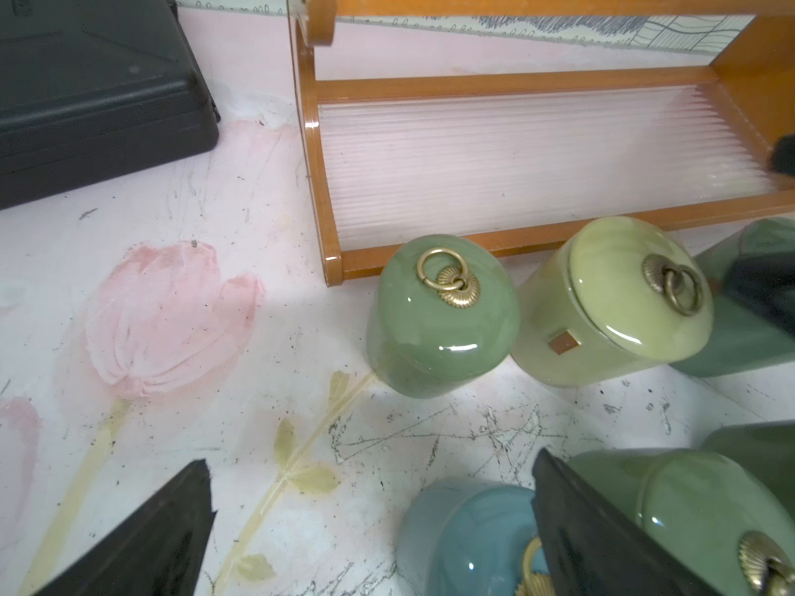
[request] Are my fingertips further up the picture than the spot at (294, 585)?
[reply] Yes.
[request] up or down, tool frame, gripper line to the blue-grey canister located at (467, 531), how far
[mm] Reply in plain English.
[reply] Target offset 47 millimetres down.
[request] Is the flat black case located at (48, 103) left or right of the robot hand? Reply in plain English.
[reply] Looks like left.
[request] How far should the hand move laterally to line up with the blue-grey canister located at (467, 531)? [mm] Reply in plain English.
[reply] My estimate is 36 millimetres to the right.
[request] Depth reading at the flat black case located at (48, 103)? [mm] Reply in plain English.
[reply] Maybe 210 millimetres.
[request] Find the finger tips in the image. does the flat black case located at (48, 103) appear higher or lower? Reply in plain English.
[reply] The flat black case located at (48, 103) is higher in the image.
